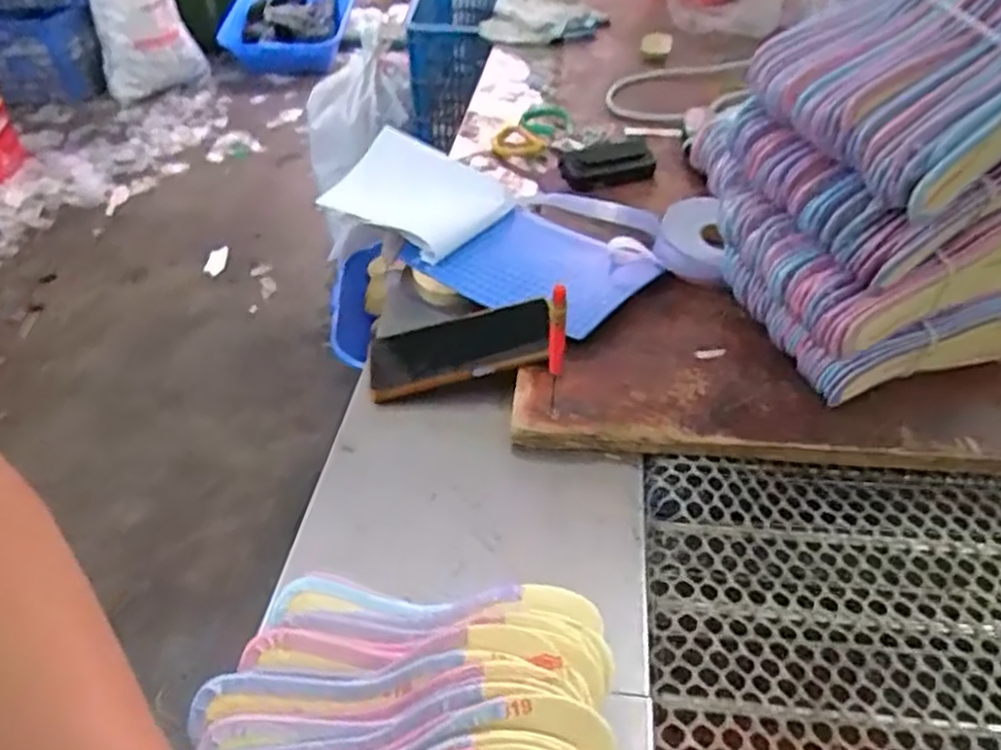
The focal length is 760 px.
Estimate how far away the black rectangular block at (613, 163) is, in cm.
84.6
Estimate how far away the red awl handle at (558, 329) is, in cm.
51.0
